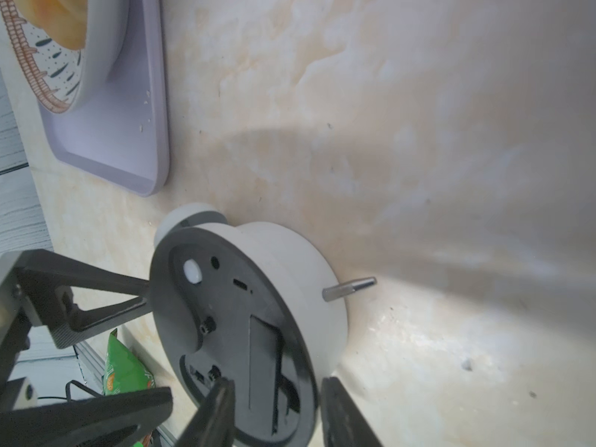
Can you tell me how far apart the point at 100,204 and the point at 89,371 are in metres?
0.455

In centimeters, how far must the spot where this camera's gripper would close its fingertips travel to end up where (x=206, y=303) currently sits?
5.1

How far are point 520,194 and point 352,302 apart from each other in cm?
8.0

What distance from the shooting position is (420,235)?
11.2 centimetres

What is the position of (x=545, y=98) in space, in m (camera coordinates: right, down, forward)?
(0.075, -0.036, 0.086)

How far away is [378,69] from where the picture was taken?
0.354ft

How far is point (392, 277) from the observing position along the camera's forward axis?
0.401 feet

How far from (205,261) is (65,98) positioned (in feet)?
0.742

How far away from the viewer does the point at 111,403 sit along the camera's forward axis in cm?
9.2

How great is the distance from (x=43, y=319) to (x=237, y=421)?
0.129 metres

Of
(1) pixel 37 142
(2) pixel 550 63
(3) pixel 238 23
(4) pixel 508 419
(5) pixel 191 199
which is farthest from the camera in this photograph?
(1) pixel 37 142

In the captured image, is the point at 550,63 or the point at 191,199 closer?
the point at 550,63

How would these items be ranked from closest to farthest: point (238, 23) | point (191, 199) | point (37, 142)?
point (238, 23), point (191, 199), point (37, 142)

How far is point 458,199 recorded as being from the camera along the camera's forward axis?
103 millimetres

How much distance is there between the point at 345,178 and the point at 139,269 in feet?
0.886

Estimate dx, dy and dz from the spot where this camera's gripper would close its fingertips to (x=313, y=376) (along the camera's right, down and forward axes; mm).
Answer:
(13, 0, 3)

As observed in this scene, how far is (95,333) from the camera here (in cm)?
15.5

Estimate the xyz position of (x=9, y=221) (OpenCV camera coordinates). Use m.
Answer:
(-0.553, -0.006, 0.435)

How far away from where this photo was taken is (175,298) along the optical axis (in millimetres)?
128

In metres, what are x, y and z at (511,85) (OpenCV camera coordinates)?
(0.068, -0.041, 0.089)

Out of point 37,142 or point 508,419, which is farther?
point 37,142

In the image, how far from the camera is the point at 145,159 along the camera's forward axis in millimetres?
213

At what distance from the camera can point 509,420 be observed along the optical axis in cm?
10.8

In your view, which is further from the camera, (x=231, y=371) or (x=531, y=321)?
(x=231, y=371)

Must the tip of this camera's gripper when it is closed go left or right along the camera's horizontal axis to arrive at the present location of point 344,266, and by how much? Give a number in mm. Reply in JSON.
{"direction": "right", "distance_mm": 31}

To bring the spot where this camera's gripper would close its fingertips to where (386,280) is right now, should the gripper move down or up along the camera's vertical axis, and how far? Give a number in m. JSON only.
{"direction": "up", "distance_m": 0.030}

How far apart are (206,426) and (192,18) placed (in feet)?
0.633
